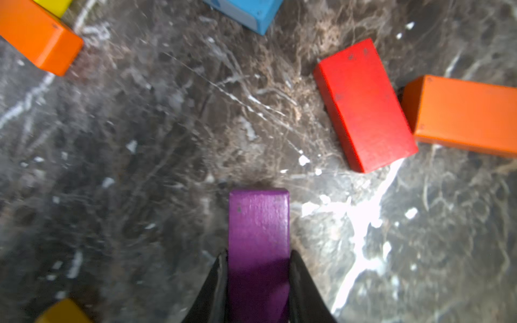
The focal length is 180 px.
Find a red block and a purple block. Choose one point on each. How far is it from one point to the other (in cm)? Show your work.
Red block: at (352, 81), depth ≈ 9.4 cm
Purple block: at (259, 250), depth ≈ 8.6 cm
Difference across the image ≈ 9.3 cm
Depth difference = 9.4 − 8.6 = 0.8 cm
Straight-line distance = √(difference across the image² + depth difference²) = √(9.3² + 0.8²) = 9.3 cm
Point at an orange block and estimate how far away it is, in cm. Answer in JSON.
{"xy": [460, 113], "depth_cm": 9.0}
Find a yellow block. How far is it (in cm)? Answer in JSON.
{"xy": [65, 312], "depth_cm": 11.6}
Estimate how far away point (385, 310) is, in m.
0.10
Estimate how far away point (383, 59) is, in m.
0.11
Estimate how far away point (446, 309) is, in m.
0.10
